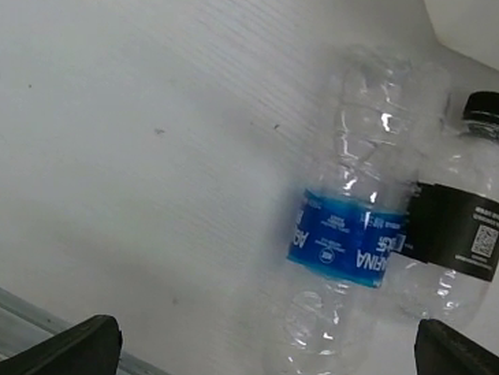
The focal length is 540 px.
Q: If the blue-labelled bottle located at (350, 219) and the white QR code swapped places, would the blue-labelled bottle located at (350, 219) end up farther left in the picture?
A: no
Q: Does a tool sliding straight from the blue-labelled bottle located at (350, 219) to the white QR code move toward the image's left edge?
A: no
